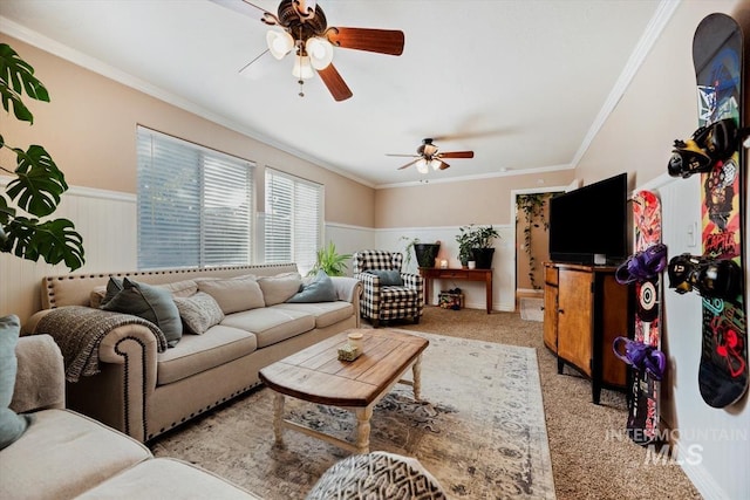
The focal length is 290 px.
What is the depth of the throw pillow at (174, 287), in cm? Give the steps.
Edge pixels: (159, 287), (194, 281)
Real size ≈ 29.4 cm
Apparent size = √((194 - 159)² + (287 - 281)²) = 36 px
Depth = focal length · real size / apparent size = 290 · 29.4 / 36 = 236.8 cm
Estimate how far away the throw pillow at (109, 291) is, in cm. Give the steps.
Edge pixels: (115, 277), (101, 307)
Real size ≈ 21.9 cm
Apparent size = √((115 - 101)² + (307 - 277)²) = 33 px
Depth = focal length · real size / apparent size = 290 · 21.9 / 33 = 192.5 cm
